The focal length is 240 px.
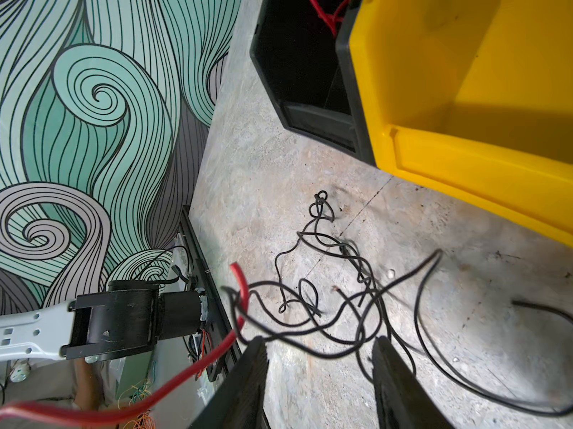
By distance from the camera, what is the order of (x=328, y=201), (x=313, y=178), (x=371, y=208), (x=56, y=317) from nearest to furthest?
(x=371, y=208) → (x=328, y=201) → (x=313, y=178) → (x=56, y=317)

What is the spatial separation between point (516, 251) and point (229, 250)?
1.122ft

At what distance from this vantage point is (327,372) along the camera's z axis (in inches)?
7.49

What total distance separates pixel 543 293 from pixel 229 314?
341mm

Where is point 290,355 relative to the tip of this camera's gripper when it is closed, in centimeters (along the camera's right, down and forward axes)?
(-0.6, 7.6, 13.7)

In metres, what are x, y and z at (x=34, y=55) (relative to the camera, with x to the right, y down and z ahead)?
(-0.410, -0.246, 0.456)

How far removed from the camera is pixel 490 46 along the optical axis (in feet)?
0.372

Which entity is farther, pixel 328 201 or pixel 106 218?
pixel 106 218

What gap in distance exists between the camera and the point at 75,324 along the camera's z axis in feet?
1.060

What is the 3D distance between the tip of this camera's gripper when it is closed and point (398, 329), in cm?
8.0

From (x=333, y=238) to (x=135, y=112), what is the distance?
1.748 ft

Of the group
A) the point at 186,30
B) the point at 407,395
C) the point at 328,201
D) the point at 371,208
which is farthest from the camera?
the point at 186,30

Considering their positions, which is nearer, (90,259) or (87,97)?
(87,97)

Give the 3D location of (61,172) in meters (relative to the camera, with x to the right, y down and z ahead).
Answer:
(-0.432, -0.077, 0.532)

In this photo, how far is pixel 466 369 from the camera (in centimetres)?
11.2

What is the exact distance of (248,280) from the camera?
32.1 centimetres

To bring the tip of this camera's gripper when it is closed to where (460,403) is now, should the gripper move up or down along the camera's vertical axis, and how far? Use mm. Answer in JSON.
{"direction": "down", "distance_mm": 41}

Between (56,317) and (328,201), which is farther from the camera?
(56,317)

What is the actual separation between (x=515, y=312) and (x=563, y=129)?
7.9 cm

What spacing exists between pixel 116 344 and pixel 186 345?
0.196m

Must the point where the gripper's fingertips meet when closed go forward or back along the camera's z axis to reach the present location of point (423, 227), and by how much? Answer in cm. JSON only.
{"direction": "forward", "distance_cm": 4.4}

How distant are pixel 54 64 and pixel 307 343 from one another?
1.957 ft

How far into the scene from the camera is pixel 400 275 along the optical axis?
0.147m

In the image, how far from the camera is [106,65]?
0.494m

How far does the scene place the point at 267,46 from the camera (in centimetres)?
18.7

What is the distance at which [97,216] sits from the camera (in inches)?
23.14

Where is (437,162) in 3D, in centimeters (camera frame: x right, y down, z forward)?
(6.7, -2.2, 9.8)
